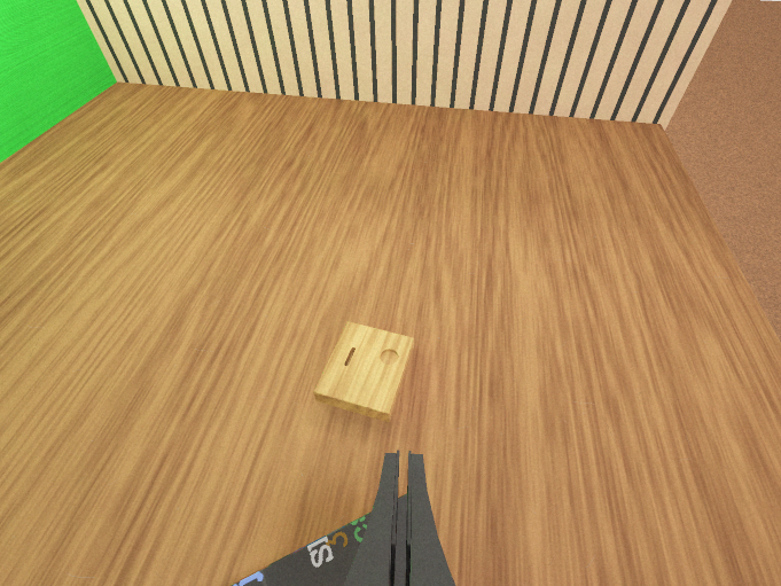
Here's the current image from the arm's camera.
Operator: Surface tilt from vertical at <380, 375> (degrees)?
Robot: 90
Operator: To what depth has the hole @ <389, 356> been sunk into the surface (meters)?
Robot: 0.005
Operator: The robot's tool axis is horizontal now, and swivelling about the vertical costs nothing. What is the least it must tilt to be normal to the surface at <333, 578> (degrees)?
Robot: 73
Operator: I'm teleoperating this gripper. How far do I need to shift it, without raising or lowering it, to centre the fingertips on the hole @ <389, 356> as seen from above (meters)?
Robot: 0.168
